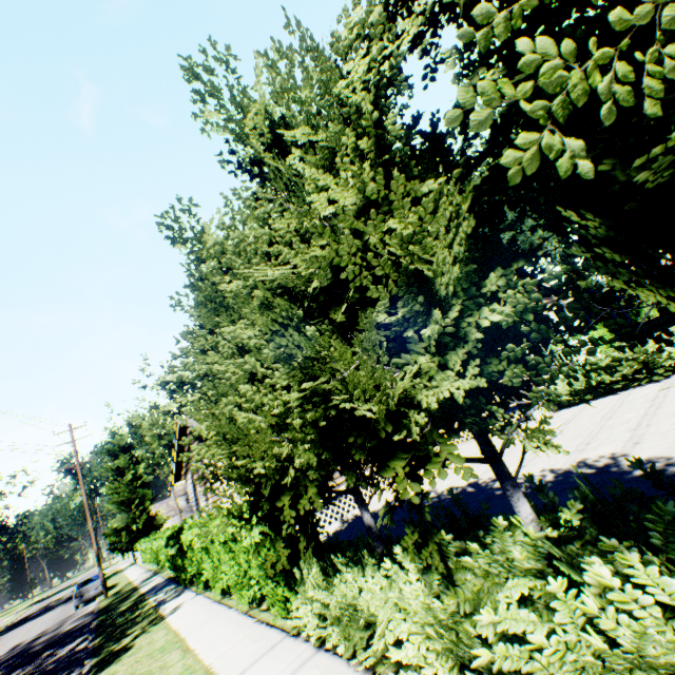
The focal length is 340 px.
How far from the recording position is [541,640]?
7.73ft

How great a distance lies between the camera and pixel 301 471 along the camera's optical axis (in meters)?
4.70

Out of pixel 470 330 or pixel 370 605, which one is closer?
pixel 470 330

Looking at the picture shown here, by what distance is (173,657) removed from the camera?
7.30 meters

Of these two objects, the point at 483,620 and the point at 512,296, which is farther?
the point at 483,620

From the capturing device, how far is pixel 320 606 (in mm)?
5031

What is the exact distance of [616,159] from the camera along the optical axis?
63.0 inches

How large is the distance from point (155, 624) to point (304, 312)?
39.1 ft

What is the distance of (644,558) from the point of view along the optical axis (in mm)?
2195

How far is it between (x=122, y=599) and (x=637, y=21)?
84.5ft

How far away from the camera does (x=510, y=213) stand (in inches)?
1019

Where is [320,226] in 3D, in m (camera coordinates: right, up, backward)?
(-0.12, 0.76, -2.29)

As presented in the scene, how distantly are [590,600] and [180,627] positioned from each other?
10.9 metres

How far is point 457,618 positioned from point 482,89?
417 centimetres

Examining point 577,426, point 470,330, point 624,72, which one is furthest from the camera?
point 577,426

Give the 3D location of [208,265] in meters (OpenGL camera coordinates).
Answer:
(-2.29, 1.28, -5.98)

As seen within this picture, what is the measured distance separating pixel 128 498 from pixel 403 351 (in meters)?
50.6

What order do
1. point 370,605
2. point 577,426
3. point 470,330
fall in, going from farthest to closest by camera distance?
1. point 577,426
2. point 370,605
3. point 470,330

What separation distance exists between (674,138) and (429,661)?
453cm

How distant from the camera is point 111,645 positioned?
409 inches

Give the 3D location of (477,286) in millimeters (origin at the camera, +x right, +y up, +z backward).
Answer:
(1219, 446, -2943)

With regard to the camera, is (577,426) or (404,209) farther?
(577,426)

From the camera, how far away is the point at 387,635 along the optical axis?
3.77 meters
